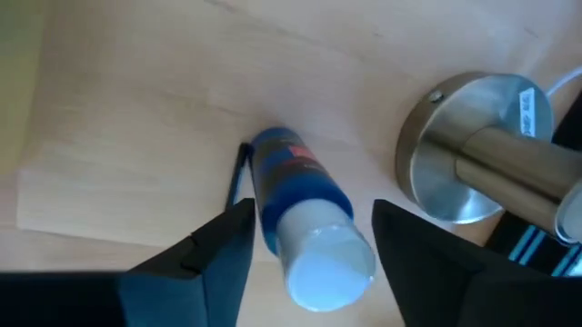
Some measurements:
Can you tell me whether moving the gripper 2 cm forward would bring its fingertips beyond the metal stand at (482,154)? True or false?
False.

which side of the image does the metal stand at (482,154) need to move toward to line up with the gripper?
left

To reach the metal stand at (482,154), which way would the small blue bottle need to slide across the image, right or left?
right

